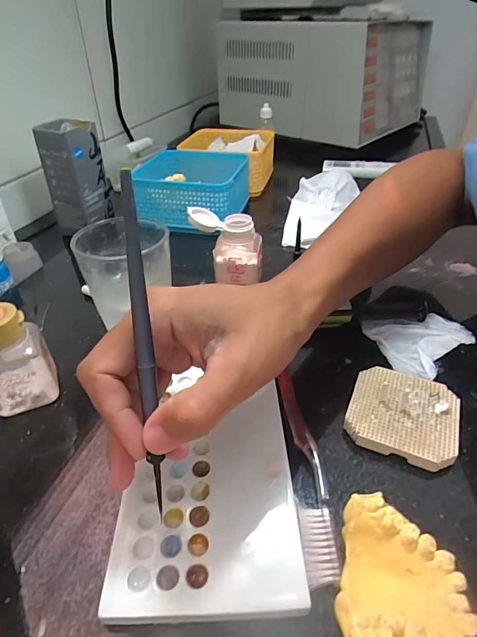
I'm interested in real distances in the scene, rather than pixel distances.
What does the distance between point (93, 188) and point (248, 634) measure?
0.485 meters

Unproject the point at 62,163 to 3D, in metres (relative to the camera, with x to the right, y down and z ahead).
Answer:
(-0.209, -0.184, 0.468)

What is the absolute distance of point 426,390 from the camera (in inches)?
10.58

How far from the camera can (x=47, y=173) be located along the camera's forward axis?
1.596ft

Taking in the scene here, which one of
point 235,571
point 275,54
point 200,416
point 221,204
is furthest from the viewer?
point 275,54

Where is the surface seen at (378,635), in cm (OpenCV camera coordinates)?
(5.1, 11.5, 14.3)

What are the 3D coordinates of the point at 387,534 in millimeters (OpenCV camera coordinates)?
(69, 99, 181)

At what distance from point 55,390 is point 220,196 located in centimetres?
28.6

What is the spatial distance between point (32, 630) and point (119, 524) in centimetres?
5.3

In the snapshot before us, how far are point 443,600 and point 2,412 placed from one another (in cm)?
27.3

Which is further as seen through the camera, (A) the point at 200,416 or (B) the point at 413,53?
(B) the point at 413,53

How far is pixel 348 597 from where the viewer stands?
158 mm

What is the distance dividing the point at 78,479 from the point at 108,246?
6.66 inches

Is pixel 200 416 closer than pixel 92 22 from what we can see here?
Yes

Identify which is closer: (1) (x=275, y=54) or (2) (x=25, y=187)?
(2) (x=25, y=187)

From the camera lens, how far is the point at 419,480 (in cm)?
22.8

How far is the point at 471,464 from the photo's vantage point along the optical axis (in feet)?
0.770

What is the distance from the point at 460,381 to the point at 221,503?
0.644 ft

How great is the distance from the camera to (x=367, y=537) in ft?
0.604

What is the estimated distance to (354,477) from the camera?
232 mm

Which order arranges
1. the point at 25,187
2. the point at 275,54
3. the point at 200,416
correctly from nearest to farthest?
the point at 200,416
the point at 25,187
the point at 275,54

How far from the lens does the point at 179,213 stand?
1.579ft

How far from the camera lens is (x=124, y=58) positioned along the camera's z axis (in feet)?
2.659
